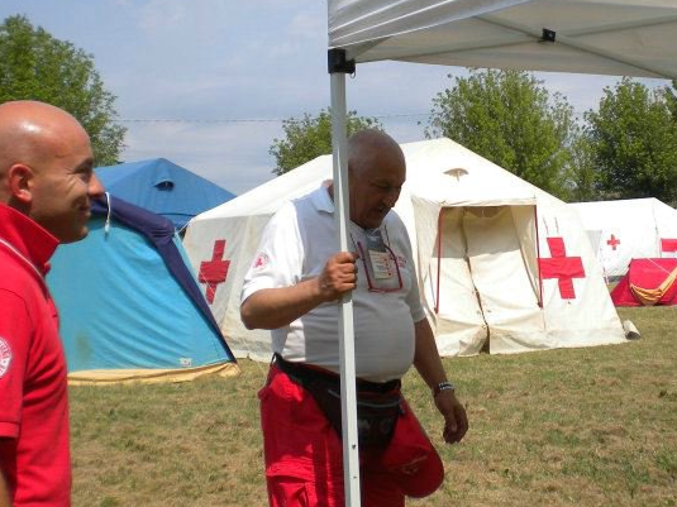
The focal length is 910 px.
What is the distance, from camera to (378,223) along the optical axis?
9.66 ft

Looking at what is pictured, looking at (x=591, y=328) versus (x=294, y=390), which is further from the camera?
(x=591, y=328)

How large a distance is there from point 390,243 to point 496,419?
482 cm

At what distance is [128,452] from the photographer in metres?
7.17

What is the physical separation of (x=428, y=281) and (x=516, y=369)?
1835 millimetres

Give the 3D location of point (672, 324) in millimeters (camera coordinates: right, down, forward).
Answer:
(5242, 1122, 13953)

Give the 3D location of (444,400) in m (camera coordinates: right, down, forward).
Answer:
(0.38, 0.52, 3.23)

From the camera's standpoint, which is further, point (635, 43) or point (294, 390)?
point (635, 43)

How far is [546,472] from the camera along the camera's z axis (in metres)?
5.86

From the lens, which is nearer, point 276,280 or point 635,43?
point 276,280

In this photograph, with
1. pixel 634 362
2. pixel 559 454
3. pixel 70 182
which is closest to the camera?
pixel 70 182

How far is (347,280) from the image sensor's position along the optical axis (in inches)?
101

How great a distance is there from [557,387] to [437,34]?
6.39 m

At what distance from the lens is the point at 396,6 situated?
2.55 meters

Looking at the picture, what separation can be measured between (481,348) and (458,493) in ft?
20.1

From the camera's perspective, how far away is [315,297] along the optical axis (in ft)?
8.41

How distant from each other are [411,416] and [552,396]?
5.66 meters

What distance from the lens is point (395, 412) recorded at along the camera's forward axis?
2.92 metres

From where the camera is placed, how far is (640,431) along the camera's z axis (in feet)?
22.6

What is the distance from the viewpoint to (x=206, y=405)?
8.85 meters

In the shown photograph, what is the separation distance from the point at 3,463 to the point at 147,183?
19444 millimetres

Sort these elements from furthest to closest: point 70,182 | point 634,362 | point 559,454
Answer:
1. point 634,362
2. point 559,454
3. point 70,182

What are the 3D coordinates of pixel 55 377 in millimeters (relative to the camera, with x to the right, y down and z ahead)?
(-508, 223, 1733)
